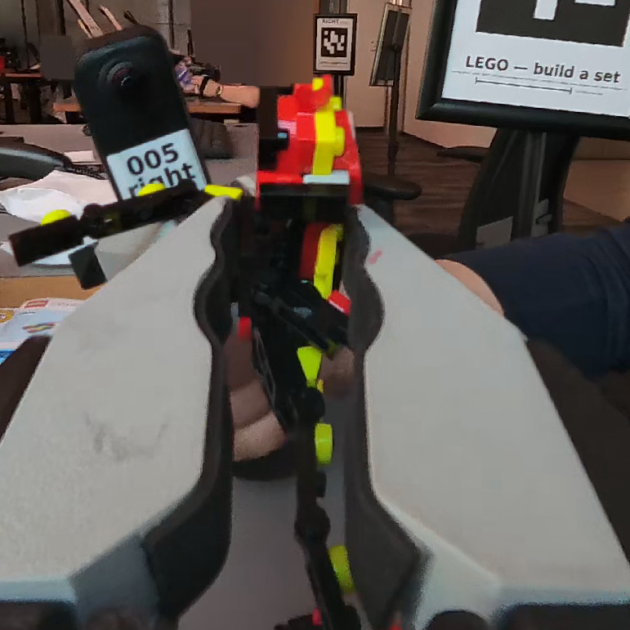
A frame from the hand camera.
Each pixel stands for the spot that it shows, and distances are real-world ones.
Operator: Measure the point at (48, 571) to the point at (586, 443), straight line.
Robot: Approximately 6.1 cm.
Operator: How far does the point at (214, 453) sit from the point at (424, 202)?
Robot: Approximately 426.1 cm.
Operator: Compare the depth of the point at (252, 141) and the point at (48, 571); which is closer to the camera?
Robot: The point at (48, 571).
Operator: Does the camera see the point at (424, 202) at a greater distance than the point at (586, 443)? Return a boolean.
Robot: True
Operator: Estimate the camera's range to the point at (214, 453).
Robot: Approximately 7.7 cm.
